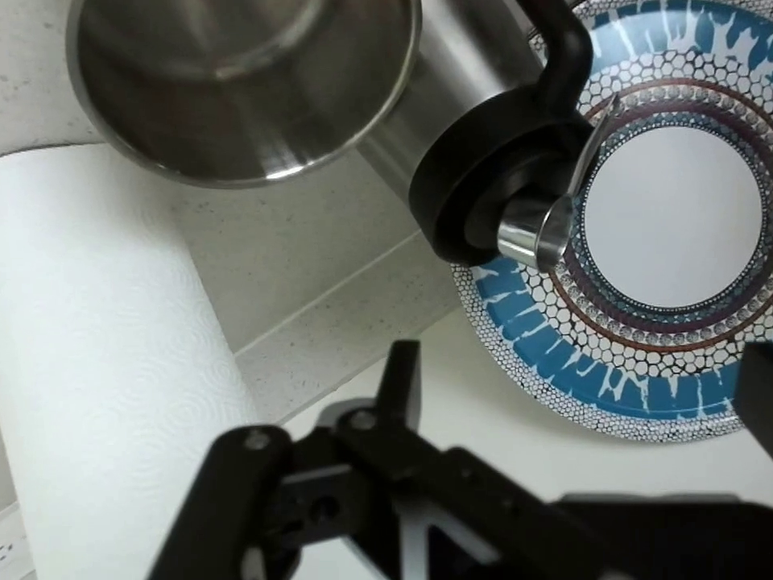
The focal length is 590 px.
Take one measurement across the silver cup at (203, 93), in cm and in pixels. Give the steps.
Physical span ≈ 16.5 cm
Edges: (76, 93), (400, 93)
Span in pixels = 400 - 76 = 324 px
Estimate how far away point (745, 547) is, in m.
0.085
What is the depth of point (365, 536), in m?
0.113
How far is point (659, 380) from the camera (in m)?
0.569
